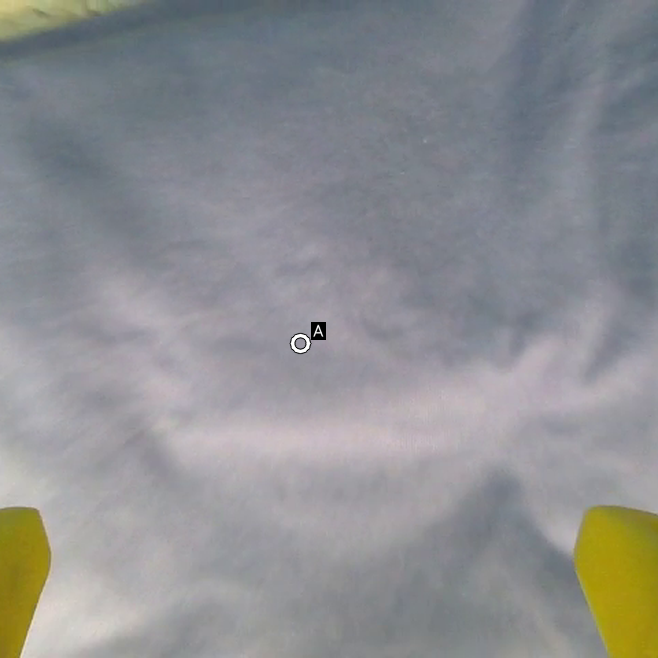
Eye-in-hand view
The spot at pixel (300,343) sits 2.6 in from the gripper's fingertips.
